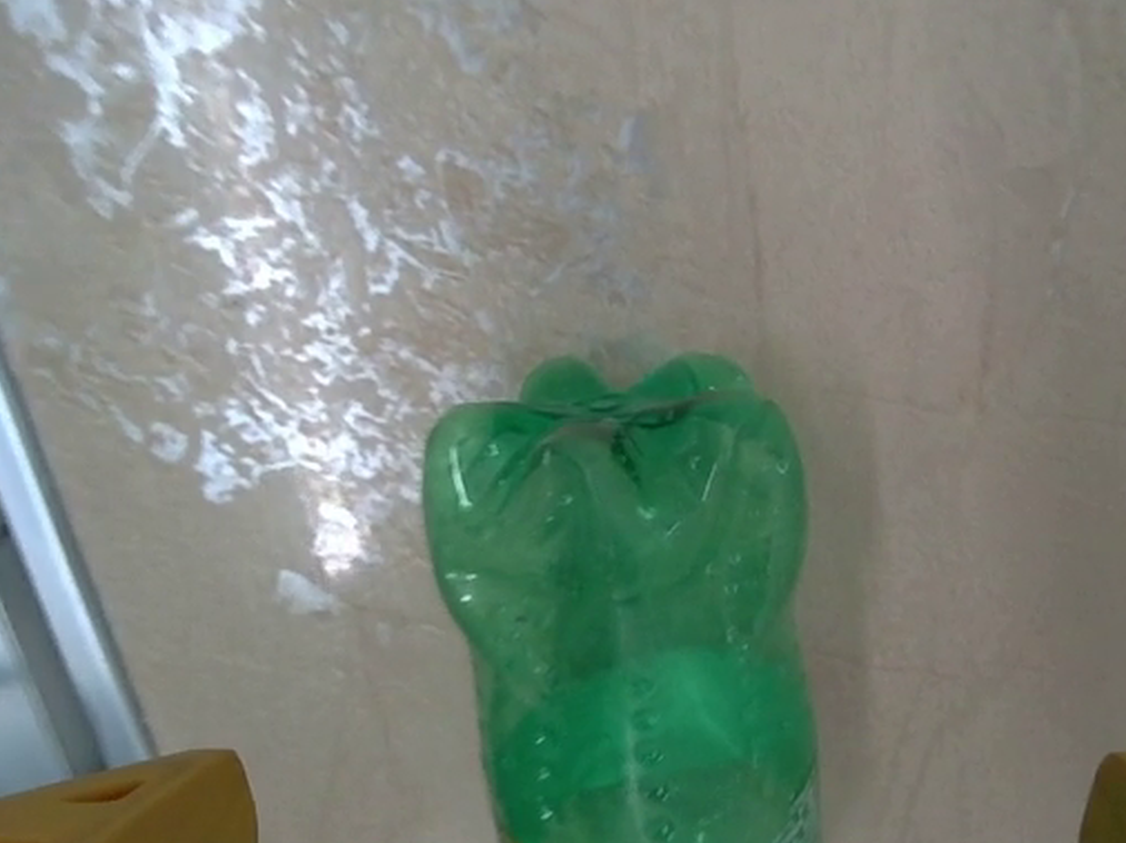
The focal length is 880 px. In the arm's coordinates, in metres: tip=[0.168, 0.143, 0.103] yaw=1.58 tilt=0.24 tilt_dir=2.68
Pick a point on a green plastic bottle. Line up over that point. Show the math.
Green plastic bottle: pixel (617, 530)
Spot straight below the gripper: (638, 632)
Error right in the image ~ -0.003 m
Error up in the image ~ 0.017 m
Image right, in the arm's axes = (cos(yaw), sin(yaw)) = (cos(1.58), sin(1.58)) = (-0.009, 1.000)
Image up, in the arm's axes = (-sin(yaw), cos(yaw)) = (-1.000, -0.009)
Move = error right * image right + error up * image up = -0.003 * (-0.009, 1.000) + 0.017 * (-1.000, -0.009) = (-0.017, -0.003) m
New position = tip + move = (0.168, 0.143) + (-0.017, -0.003) = (0.151, 0.140) m
Distance to move = sqrt((-0.017)**2 + (-0.003)**2) = 0.017 m
Lined up already (within 0.02 m)? 0.017 < 0.02, so yes
